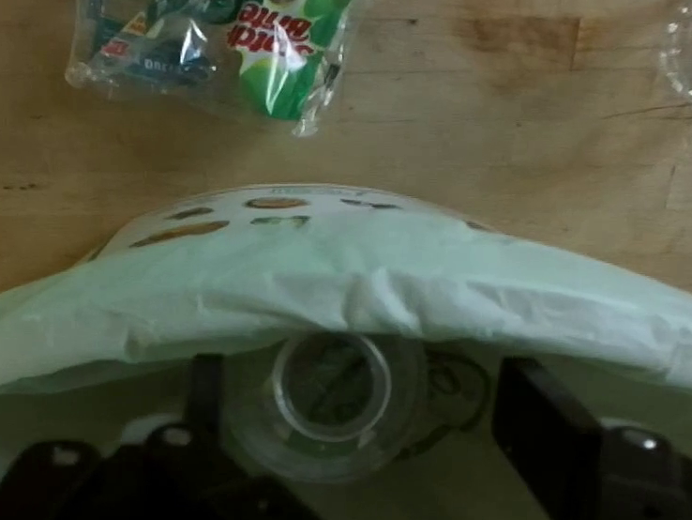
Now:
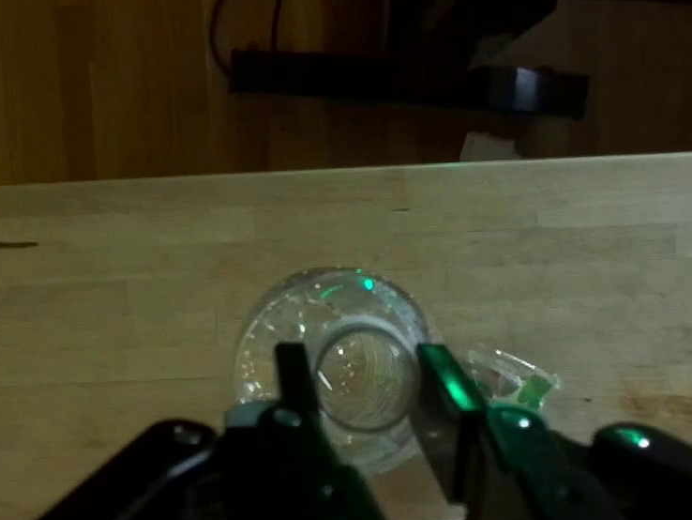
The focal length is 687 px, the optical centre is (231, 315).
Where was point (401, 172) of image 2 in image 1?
out of view
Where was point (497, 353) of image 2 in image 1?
out of view
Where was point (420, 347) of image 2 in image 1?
on the gripper
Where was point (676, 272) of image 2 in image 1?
out of view
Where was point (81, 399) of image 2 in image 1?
out of view
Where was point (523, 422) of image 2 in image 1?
on the gripper
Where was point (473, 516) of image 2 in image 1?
on the gripper
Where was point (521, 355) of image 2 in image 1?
out of view
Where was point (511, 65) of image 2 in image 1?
out of view
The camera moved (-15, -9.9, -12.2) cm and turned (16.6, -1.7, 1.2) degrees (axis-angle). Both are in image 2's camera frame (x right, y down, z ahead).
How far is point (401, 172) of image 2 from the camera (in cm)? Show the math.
In image 1: out of view, so can't triangulate
Depth by eye: about 45.4 cm
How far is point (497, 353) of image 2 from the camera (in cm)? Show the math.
In image 1: out of view, so can't triangulate
Depth by eye: about 46.3 cm
